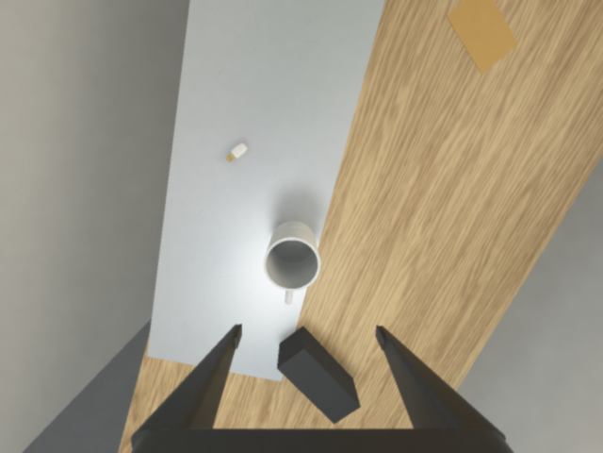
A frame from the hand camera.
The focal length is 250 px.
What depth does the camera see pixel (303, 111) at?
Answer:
Close to 13.0in.
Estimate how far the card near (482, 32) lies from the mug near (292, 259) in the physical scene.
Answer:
I get 15.1in.
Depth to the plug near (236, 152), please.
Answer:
Close to 12.9in.
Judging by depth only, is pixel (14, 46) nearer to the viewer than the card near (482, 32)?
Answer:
no
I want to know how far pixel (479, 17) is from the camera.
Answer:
I'd estimate 12.1in.
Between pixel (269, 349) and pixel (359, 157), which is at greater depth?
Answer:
Pixel (269, 349) is deeper.
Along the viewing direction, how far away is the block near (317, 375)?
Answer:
It's roughly 14.3in from the lens.
